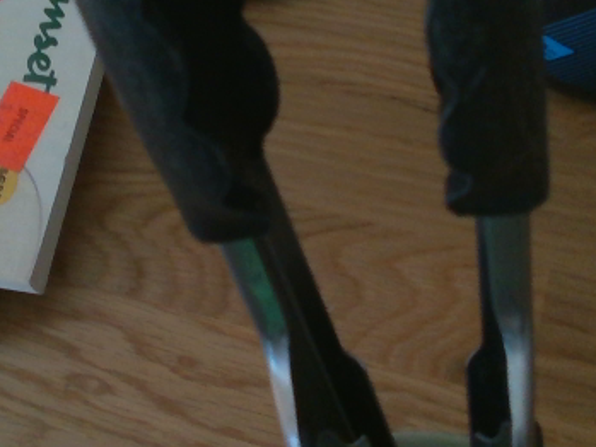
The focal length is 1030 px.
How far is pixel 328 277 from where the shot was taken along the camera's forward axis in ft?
1.17

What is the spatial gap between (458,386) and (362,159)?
0.09m

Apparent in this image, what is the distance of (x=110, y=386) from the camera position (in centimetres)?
34.3

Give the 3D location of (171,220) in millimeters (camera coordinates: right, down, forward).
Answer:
(-44, -1, 361)

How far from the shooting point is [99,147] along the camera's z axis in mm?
369

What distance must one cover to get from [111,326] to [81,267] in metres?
0.02

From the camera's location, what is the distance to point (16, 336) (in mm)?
347

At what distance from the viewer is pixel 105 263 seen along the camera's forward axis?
0.35m

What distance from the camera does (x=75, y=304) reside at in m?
0.35

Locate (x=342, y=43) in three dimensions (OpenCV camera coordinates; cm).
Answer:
(1.7, -6.8, 38.5)

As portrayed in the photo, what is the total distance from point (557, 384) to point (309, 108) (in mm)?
128

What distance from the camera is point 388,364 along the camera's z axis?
1.141ft

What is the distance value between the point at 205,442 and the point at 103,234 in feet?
0.26

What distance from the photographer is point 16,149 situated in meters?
0.33

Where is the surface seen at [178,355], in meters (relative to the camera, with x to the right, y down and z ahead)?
(-0.040, 0.044, 0.347)

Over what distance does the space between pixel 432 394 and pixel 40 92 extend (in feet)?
0.54

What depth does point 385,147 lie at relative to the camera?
37.2 centimetres
